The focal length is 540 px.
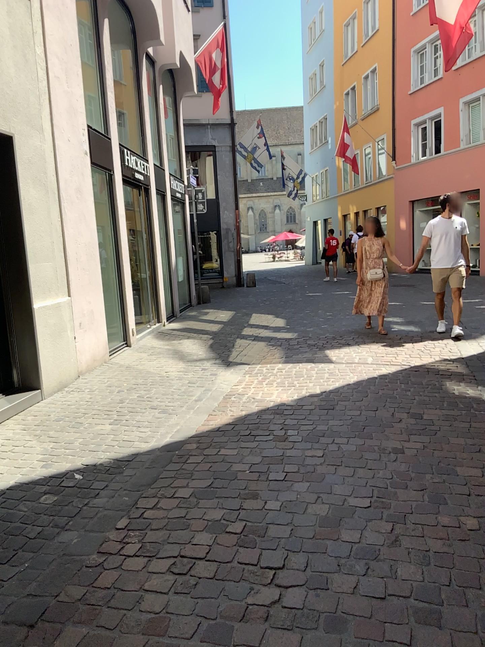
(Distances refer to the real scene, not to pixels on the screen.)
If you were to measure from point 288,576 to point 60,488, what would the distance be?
5.10ft

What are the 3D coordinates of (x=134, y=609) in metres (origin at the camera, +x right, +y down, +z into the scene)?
(-0.42, 1.09, 2.06)

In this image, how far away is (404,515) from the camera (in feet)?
8.49

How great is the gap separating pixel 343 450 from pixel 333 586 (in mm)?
1360

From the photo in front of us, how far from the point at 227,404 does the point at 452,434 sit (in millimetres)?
2030

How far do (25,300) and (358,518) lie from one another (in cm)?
368

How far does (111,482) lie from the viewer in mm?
3176

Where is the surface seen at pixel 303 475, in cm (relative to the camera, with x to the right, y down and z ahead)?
(34, 87, 308)

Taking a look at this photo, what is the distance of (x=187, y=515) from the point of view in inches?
107

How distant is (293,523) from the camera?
2.56 m

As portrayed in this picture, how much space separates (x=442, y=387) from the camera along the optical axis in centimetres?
472

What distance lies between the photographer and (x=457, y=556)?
2268 millimetres

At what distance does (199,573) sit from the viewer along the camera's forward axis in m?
2.23

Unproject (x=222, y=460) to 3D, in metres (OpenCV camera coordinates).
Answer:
(-0.13, 0.87, 3.38)

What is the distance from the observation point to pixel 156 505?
112 inches

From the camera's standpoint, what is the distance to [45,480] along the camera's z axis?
3.19m
